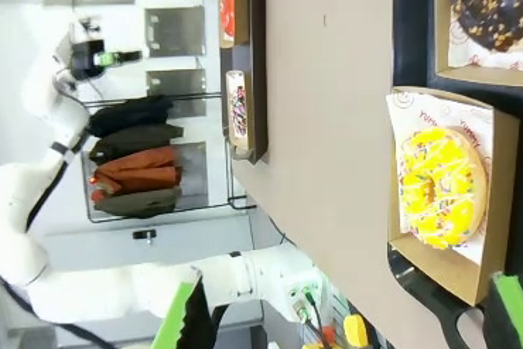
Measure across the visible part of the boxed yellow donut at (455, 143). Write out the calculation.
Physical size ≈ 14.8 cm
Edges: (439, 283), (453, 94)
Apparent size = √((453 − 439)² + (283 − 94)²) = 190 px
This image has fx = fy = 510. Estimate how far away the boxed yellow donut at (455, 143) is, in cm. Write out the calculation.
Depth = focal length × physical size / apparent size = 510 × 14.8 / 190 = 39.7 cm
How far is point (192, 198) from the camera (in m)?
4.343
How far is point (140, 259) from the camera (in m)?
4.182
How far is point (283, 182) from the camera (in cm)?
85.8
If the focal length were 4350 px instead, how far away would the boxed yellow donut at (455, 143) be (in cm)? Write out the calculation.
Depth = focal length × physical size / apparent size = 4350 × 14.8 / 190 = 338.8 cm
